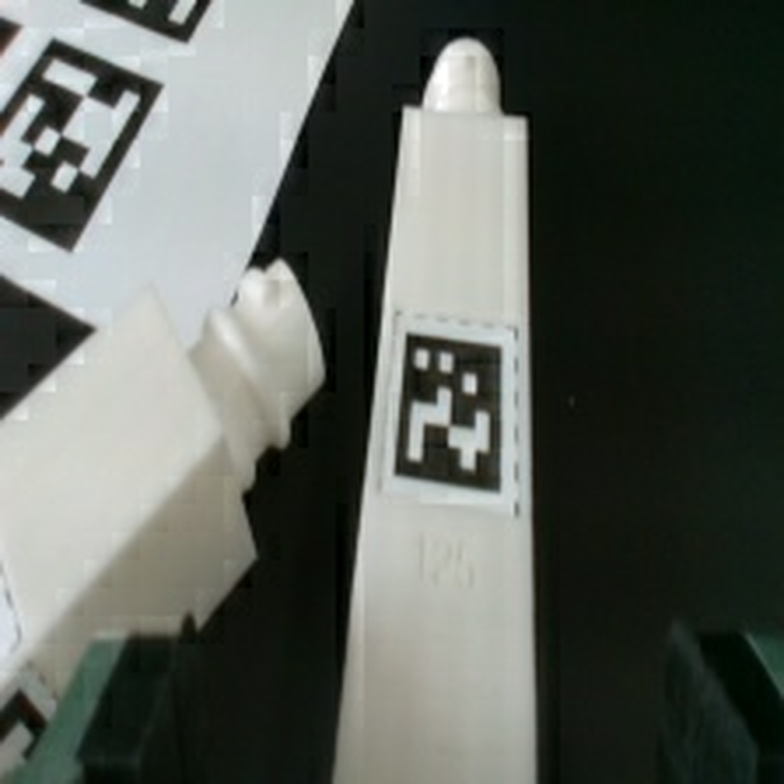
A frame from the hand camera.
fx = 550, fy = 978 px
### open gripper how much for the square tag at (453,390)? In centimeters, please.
2.4cm

